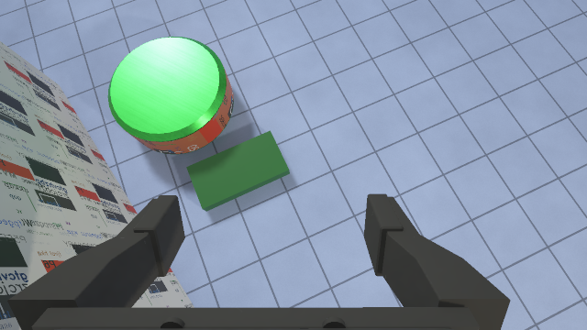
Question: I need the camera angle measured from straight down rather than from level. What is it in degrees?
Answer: About 17°

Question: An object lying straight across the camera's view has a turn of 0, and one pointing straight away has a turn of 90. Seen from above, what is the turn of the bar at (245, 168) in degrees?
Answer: About 25°

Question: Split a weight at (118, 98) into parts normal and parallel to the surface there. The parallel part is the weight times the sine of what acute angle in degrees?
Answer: About 0°

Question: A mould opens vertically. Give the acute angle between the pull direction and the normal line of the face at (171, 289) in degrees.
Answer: About 90°

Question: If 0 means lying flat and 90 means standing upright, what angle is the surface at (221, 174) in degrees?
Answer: About 0°

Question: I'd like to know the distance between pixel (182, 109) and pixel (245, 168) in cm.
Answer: About 6 cm

